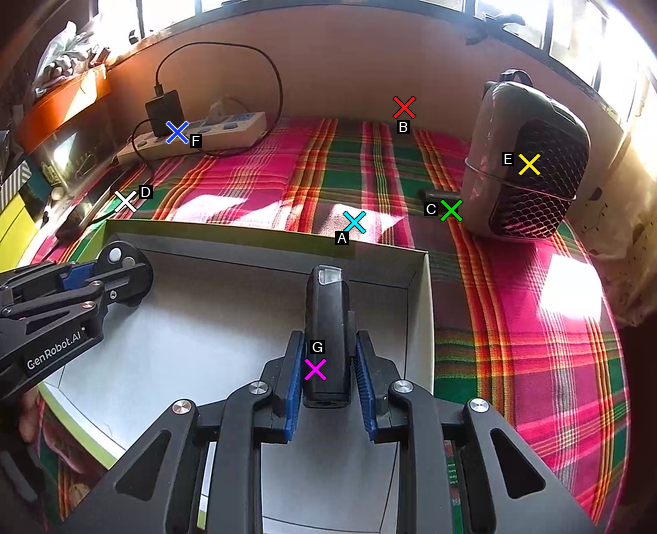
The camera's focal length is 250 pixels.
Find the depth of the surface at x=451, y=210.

203 mm

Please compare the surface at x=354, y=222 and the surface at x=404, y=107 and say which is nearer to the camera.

the surface at x=354, y=222

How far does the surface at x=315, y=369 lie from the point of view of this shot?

97 mm

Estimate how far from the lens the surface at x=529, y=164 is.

115 mm

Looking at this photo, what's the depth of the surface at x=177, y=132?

256 mm

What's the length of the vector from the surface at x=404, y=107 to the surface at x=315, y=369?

382 mm

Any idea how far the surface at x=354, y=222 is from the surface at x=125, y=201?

268 mm

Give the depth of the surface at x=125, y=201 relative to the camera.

222 mm

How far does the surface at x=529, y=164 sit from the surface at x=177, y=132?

383 mm

